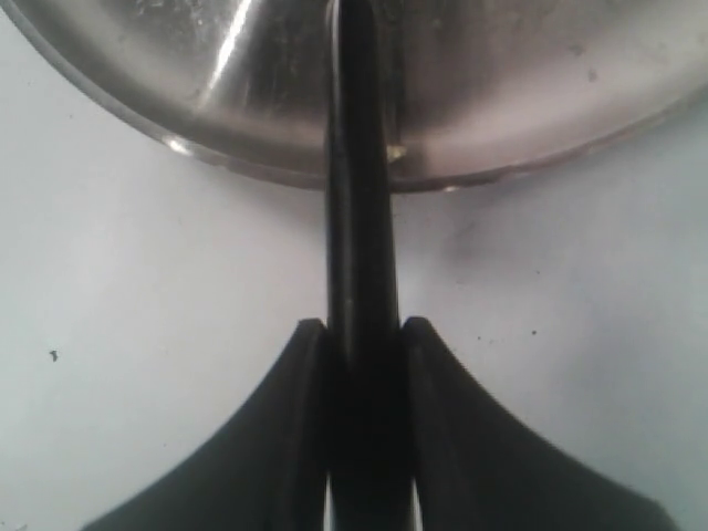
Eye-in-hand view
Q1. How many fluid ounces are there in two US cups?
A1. 16 fluid ounces

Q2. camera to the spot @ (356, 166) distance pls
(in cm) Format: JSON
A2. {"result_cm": 11.6}

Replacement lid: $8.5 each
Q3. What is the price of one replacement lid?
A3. $8.5

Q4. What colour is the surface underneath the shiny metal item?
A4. White

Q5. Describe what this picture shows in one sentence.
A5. A long black handle-like object, with dark gripper fingers on either side of it, extends over a shiny, rounded metal item on a white surface with a few dark specks.

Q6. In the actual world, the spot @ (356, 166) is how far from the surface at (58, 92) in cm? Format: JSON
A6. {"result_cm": 10.7}

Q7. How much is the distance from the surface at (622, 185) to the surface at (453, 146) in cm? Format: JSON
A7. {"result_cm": 4.3}

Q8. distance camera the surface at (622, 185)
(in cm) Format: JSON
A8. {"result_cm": 13.8}

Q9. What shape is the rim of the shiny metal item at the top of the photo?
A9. Curved, like part of a circle

